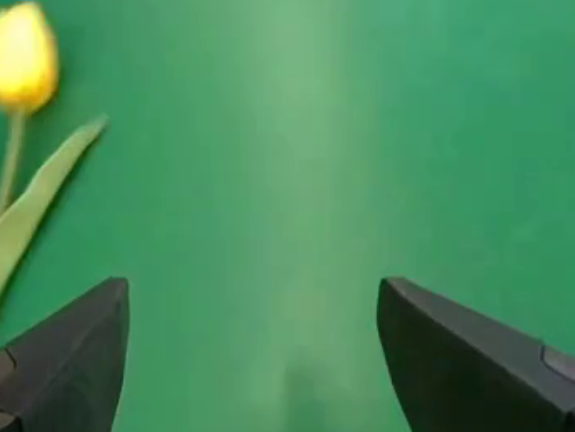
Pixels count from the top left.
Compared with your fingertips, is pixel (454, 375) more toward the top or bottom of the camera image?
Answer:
Bottom.
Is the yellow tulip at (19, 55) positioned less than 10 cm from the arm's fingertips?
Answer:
No.
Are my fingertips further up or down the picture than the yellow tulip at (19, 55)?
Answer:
Down.
